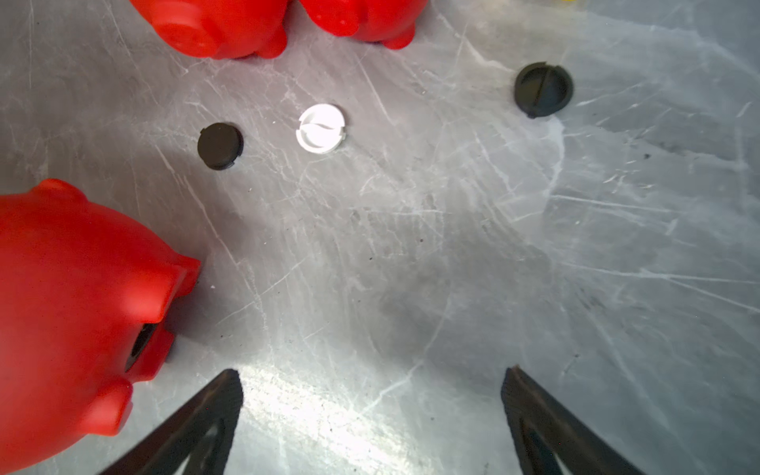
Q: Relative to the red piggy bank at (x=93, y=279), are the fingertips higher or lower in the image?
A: lower
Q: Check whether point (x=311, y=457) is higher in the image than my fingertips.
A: no
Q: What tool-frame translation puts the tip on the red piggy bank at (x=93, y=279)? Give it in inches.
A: left 5.0 inches; up 0.6 inches; forward 1.4 inches
